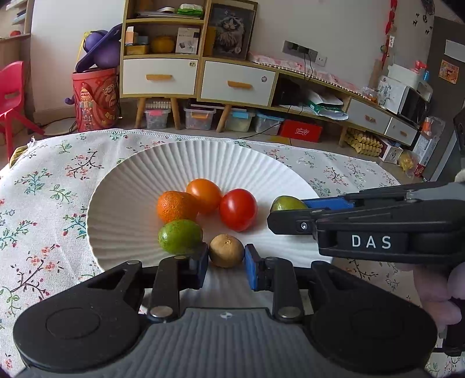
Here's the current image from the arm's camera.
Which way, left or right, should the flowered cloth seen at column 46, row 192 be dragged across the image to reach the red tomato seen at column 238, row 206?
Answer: Right.
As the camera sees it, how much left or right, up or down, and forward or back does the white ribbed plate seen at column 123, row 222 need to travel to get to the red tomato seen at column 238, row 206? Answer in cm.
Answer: Right 9.4 cm, up 1.3 cm and forward 2.5 cm.
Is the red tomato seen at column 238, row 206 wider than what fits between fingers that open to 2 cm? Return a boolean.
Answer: True
